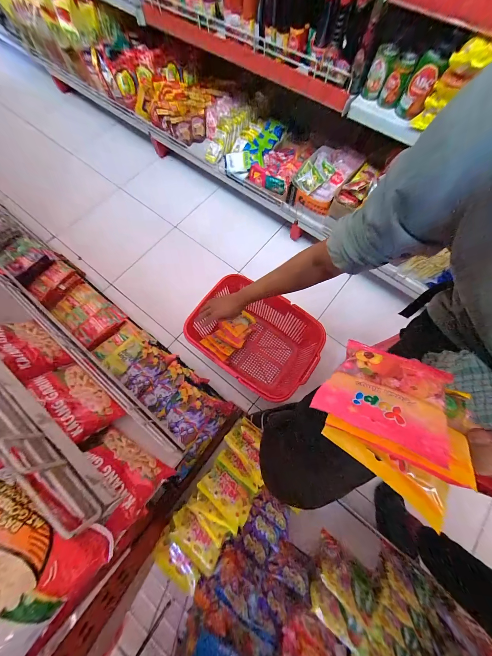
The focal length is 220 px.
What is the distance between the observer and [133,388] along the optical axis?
0.65 m

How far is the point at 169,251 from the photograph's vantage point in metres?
1.13

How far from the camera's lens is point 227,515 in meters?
0.51

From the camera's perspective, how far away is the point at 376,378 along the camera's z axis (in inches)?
9.57

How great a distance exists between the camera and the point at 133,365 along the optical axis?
673mm

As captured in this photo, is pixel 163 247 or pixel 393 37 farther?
pixel 163 247

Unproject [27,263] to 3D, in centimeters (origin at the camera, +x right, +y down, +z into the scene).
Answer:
(-68.8, -20.2, 70.5)

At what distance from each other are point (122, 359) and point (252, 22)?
1040 mm

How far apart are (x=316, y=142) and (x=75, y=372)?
1135 millimetres

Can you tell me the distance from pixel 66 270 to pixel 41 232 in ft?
1.66

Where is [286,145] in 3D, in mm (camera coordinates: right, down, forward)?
(169, -773, 945)

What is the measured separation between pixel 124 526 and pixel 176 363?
15.39 inches

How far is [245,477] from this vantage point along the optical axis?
55.5cm

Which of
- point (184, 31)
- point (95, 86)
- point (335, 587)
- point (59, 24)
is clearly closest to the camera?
point (335, 587)

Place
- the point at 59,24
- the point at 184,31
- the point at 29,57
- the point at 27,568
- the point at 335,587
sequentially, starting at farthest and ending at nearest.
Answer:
the point at 29,57
the point at 59,24
the point at 184,31
the point at 335,587
the point at 27,568

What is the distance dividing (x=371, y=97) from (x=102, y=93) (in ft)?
4.00

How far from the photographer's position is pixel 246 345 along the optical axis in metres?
0.87

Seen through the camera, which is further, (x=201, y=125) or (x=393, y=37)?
(x=201, y=125)

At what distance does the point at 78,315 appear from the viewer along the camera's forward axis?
74.8 centimetres

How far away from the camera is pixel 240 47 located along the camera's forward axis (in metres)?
0.64

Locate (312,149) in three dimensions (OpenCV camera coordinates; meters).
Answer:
(0.266, -0.716, 0.899)

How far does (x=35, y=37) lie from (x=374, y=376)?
73.39 inches

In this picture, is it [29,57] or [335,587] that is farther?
[29,57]
